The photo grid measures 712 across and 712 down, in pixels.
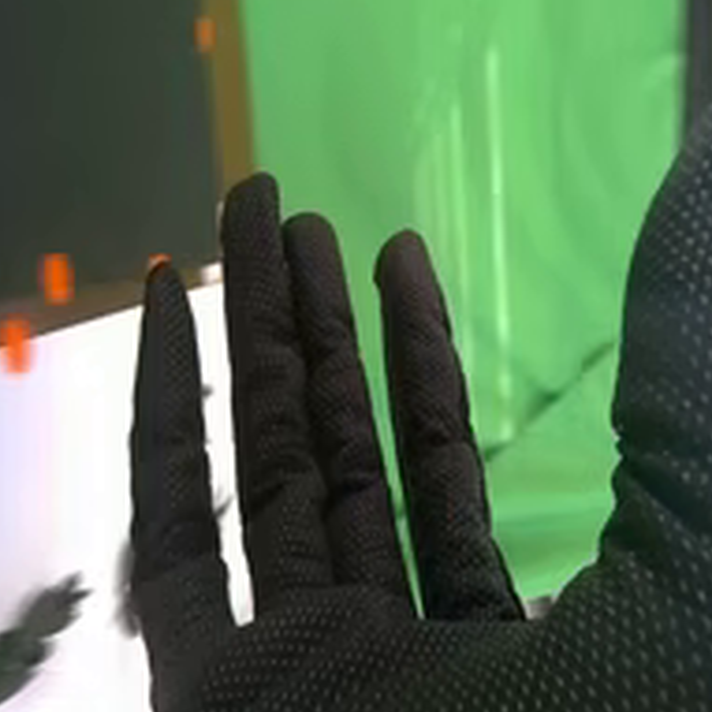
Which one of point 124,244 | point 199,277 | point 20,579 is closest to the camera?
point 20,579

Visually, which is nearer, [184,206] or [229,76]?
[184,206]

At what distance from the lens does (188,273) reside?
0.31 metres

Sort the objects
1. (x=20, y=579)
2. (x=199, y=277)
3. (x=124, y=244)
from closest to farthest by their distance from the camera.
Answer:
(x=20, y=579) < (x=124, y=244) < (x=199, y=277)

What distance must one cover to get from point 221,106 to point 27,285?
260mm

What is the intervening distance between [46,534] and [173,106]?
19.7 centimetres

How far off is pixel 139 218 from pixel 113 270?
3.5 cm

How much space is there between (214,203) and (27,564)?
0.24m

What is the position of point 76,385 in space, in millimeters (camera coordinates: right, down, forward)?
(-129, 8, 190)

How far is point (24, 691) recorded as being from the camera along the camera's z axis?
154mm

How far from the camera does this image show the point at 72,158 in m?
0.20

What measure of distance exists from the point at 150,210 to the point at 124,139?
0.03m

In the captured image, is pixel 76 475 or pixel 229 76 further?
pixel 229 76

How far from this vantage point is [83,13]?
0.21 meters

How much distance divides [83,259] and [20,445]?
0.06 m

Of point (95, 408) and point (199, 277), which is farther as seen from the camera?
point (199, 277)

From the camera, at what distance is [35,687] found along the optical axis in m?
0.16

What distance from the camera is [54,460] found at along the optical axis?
0.17 metres

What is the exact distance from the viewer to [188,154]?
1.057 feet

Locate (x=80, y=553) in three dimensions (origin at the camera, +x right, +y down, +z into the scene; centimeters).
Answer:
(-12.5, 5.0, 18.5)

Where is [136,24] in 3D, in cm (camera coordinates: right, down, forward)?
(-13.8, -11.7, 26.2)

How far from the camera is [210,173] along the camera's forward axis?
0.36m

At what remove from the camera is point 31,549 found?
0.530 feet
